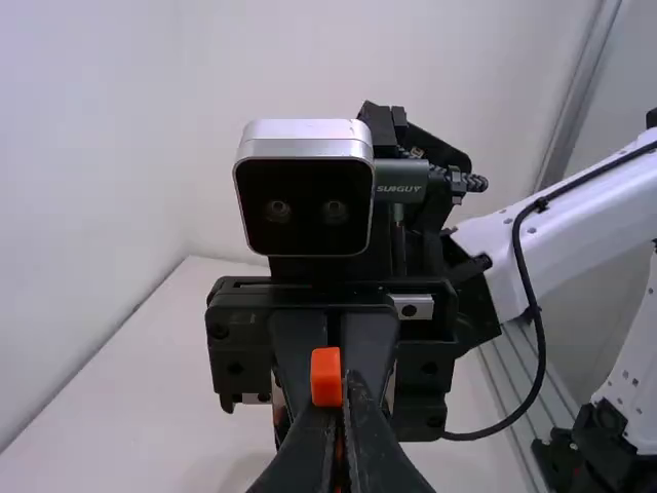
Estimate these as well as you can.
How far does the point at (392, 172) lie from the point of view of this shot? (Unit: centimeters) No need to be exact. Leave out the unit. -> 13
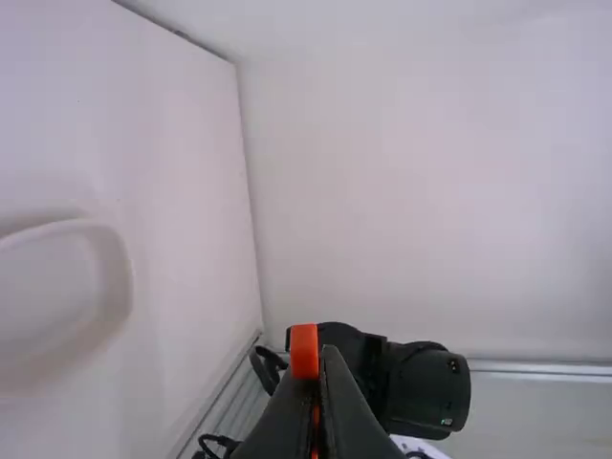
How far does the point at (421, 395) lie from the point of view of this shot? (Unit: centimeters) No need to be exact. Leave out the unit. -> 26
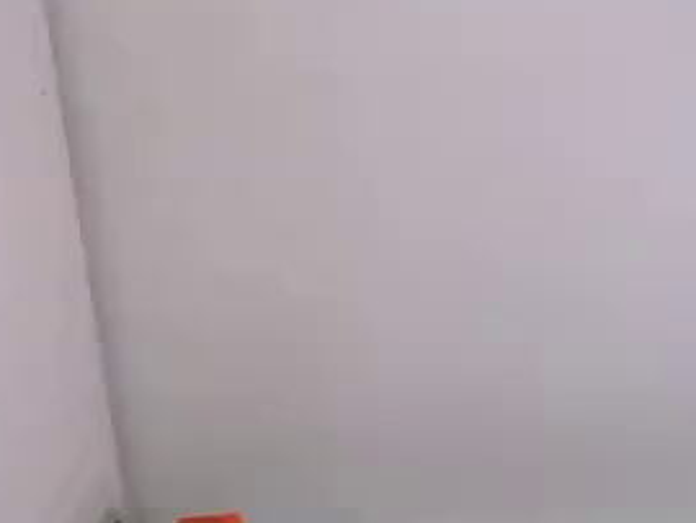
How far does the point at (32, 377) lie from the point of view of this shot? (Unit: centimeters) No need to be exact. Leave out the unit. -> 82
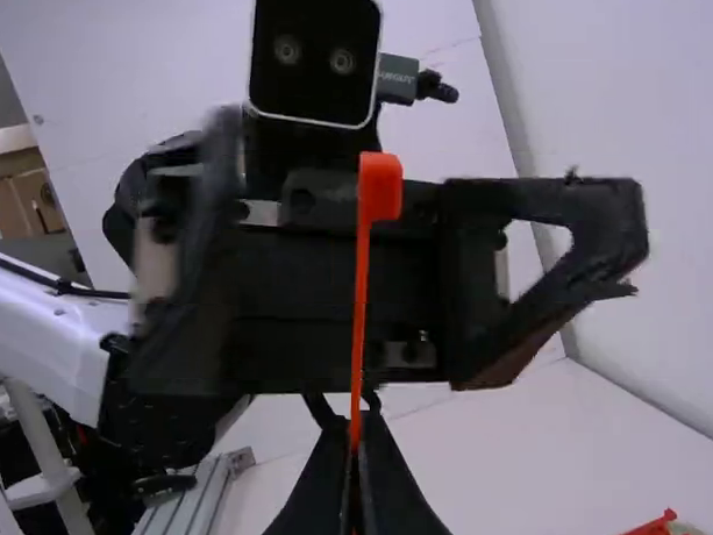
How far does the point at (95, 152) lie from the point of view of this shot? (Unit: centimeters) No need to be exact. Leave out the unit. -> 75
